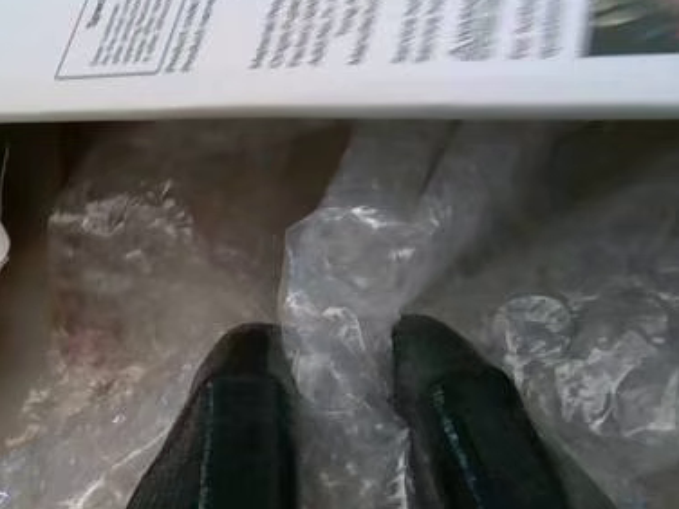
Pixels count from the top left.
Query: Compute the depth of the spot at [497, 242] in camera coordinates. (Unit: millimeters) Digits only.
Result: 102
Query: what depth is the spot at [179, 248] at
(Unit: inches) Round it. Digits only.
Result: 5
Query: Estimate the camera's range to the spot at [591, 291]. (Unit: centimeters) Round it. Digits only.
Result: 10
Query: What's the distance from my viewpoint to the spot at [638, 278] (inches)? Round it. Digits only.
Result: 4
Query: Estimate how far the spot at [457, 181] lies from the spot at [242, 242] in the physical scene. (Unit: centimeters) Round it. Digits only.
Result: 4
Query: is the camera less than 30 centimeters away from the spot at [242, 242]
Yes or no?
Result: Yes.
